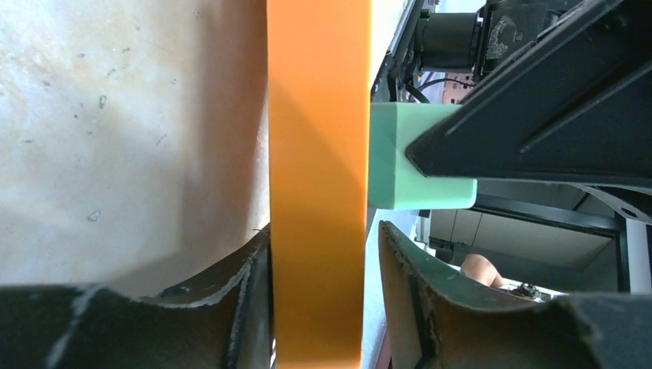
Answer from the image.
Report the vector from the camera to the strip as three numbers in cm, with axes x right, y down, z forward.
(-0.5, 0.3, 11.0)
Locate the plug relative to the gripper fingertips. Express the answer as x, y, z in cm on the camera axes x right, y down, z forward.
(2.5, -3.0, -2.6)
